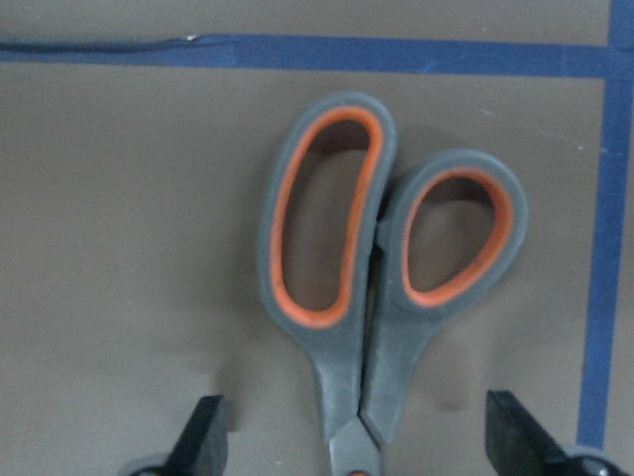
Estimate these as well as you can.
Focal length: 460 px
Question: I want to know how far pixel column 176, row 206 is from the camera. No need to be exact. Reply in plain English.
Answer: From where the picture was taken, pixel column 176, row 206 is about 14cm away.

Question: Depth reading at pixel column 509, row 302? No need to be exact. Reply in plain English.
Answer: From the lens, pixel column 509, row 302 is about 15cm away.

Question: Estimate the distance from the camera to pixel column 295, row 168. No need to be exact. Reply in plain English.
Answer: As far as I can tell, pixel column 295, row 168 is 14cm from the camera.

Question: Estimate the camera's range to pixel column 55, row 300. No need to be exact. Reply in plain English.
Answer: The depth of pixel column 55, row 300 is 14cm.

Question: I'm checking: pixel column 147, row 409 further than 40cm from the camera? (Y/N)
Answer: N

Question: Could you estimate how far pixel column 449, row 17 is from the camera? No need to be exact. Reply in plain English.
Answer: The distance from the camera to pixel column 449, row 17 comes out to 14cm.

Question: Camera-to-pixel column 341, row 251 range? No need to be exact. Reply in plain English.
Answer: The depth at pixel column 341, row 251 is 14cm.

Question: How far is pixel column 147, row 409 to pixel column 295, row 168? No need to be exact. Reply in plain English.
Answer: Pixel column 147, row 409 and pixel column 295, row 168 sit about 9cm from each other.

